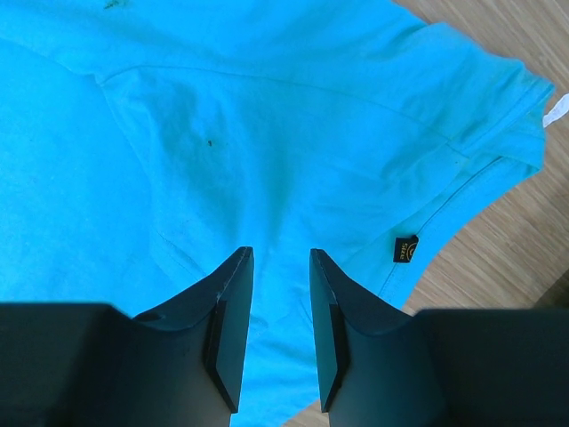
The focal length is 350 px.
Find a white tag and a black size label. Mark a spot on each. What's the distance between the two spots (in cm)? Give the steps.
White tag: pixel (552, 116), depth ≈ 21.7 cm
Black size label: pixel (405, 245), depth ≈ 21.9 cm
Gap in the image plane ≈ 12.3 cm
Depth gap = 21.9 − 21.7 = 0.2 cm
Distance = √(gap in the image plane² + depth gap²) = √(12.3² + 0.2²) = 12.3 cm
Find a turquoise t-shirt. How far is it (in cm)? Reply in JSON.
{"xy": [176, 132], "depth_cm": 17.1}
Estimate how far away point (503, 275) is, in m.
0.249
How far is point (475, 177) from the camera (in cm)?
21.9
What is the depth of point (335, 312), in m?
0.080
